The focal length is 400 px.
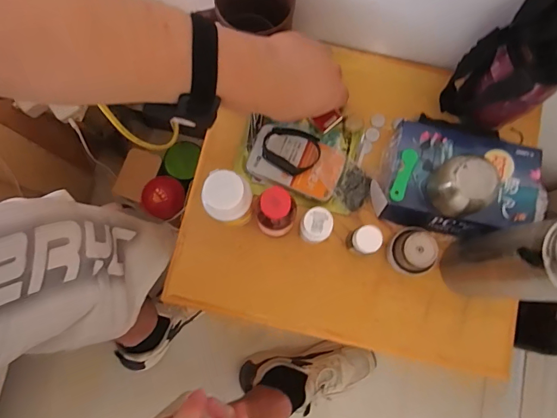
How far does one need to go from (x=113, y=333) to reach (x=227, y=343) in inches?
14.32

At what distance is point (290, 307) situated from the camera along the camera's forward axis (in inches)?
18.43

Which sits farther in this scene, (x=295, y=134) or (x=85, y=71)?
(x=295, y=134)

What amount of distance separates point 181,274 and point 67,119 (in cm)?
40.4

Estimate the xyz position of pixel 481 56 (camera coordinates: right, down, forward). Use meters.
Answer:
(0.213, -0.160, 0.422)

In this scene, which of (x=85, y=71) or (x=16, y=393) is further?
(x=16, y=393)

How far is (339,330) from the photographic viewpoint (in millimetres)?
461

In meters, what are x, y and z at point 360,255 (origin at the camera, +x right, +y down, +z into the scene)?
(0.097, 0.055, 0.475)

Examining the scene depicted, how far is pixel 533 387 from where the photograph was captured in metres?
0.81

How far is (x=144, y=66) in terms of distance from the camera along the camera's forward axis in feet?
0.99

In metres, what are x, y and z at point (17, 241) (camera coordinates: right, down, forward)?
(-0.279, 0.035, 0.437)

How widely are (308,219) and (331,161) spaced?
84mm

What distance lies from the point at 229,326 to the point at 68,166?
0.52 metres

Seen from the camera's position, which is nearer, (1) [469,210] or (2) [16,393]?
(1) [469,210]

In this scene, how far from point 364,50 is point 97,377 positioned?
880 millimetres

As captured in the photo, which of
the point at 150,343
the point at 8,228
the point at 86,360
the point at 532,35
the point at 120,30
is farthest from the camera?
the point at 86,360

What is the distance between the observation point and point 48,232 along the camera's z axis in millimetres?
451

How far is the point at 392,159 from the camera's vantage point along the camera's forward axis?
45.8 centimetres

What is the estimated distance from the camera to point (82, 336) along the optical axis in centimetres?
59.6

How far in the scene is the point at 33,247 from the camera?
441 millimetres

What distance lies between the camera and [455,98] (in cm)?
47.1

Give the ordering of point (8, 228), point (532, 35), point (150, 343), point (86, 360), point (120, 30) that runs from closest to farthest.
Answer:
point (120, 30) < point (532, 35) < point (8, 228) < point (150, 343) < point (86, 360)

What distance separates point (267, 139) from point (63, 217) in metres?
0.25
